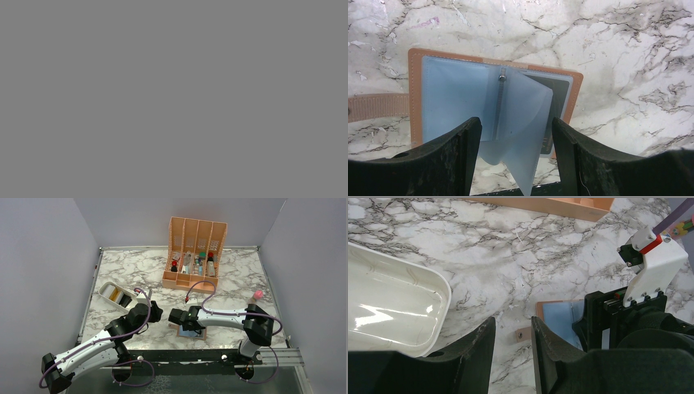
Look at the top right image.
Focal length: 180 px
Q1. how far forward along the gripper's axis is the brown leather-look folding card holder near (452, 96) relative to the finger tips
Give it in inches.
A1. Approximately 0.9 in

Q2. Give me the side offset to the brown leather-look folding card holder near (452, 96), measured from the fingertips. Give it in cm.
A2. 5.7 cm to the left

